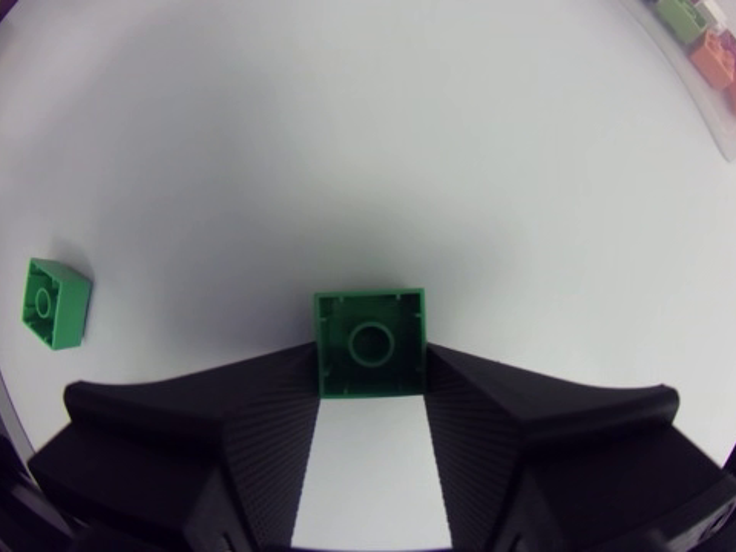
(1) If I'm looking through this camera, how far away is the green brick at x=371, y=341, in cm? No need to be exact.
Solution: 10
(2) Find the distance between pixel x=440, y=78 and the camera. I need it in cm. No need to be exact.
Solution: 12
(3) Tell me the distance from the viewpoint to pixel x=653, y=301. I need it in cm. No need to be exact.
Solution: 12
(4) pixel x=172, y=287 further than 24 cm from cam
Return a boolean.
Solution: false
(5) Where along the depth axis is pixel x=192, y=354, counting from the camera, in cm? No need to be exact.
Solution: 12
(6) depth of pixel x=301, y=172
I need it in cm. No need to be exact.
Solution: 12
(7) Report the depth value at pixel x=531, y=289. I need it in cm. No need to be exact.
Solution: 12
